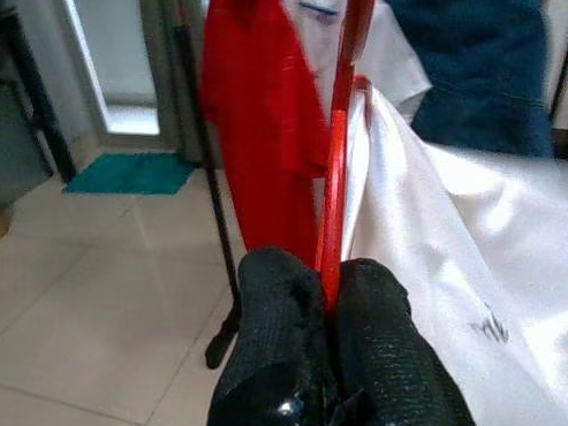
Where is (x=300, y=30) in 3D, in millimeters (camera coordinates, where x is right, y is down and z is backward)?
(24, -275, -713)

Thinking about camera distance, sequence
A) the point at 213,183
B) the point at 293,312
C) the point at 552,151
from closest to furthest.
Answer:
1. the point at 293,312
2. the point at 552,151
3. the point at 213,183

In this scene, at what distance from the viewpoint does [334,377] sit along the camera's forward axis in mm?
65

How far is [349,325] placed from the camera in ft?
0.232

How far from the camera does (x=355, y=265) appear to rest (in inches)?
3.39

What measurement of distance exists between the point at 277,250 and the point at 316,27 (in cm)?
67.1

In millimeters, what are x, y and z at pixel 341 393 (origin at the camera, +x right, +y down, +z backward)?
(8, 25, -63)

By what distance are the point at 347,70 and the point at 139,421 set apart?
0.966m

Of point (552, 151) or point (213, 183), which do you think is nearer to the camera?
point (552, 151)

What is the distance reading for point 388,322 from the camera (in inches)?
2.69

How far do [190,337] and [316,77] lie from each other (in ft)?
2.106

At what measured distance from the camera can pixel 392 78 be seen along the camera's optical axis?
608 mm

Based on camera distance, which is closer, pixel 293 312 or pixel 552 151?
pixel 293 312

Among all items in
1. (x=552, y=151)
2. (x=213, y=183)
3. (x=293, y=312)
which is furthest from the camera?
(x=213, y=183)

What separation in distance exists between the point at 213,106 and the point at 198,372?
1.799 feet

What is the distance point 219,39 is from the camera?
2.641ft

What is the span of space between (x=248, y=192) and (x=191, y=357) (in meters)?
0.392

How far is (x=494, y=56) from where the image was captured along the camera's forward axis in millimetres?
609

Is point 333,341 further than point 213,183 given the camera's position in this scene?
No

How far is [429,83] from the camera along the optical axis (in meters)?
0.683

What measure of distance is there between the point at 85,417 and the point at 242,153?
2.026ft

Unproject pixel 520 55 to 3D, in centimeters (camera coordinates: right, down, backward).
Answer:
(29.1, -19.4, -58.1)

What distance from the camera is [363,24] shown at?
0.312 feet
